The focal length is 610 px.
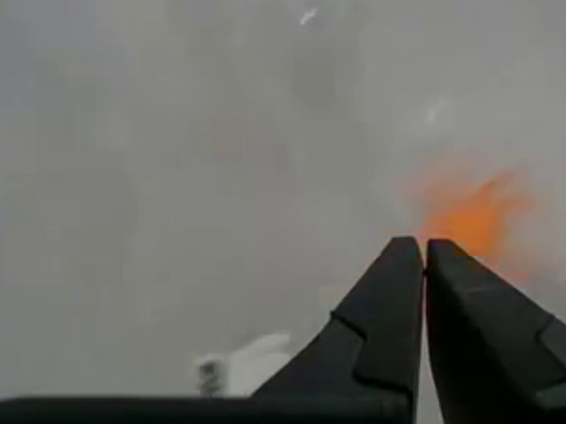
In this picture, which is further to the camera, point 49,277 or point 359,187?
point 49,277

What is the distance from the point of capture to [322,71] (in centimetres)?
16.8

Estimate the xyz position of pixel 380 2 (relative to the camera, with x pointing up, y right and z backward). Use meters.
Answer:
(0.057, 0.027, -0.162)

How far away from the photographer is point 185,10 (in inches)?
7.83

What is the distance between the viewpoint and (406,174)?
150 mm

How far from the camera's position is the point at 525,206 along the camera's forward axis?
13.3 cm

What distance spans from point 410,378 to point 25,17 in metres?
0.228

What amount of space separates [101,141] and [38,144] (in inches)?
1.18

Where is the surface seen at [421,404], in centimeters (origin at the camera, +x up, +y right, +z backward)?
(-4.4, 3.2, -13.9)

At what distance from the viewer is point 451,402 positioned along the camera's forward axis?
0.284 feet

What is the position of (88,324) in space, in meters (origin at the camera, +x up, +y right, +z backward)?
(-0.033, -0.057, -0.196)

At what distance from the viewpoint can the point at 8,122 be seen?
0.234 metres

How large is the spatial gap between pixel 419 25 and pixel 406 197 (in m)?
0.046

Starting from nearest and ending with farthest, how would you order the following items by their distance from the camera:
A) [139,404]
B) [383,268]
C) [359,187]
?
[139,404], [383,268], [359,187]

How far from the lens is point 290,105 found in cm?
17.2

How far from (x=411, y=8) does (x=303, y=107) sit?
0.040 meters

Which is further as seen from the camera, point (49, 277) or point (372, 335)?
point (49, 277)

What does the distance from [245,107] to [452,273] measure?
106mm

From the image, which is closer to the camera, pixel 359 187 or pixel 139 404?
pixel 139 404

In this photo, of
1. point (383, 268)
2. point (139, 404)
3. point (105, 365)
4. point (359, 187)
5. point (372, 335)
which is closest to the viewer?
point (139, 404)

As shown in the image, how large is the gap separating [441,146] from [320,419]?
0.393 feet

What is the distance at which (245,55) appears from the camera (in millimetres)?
183

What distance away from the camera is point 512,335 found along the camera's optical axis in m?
0.069
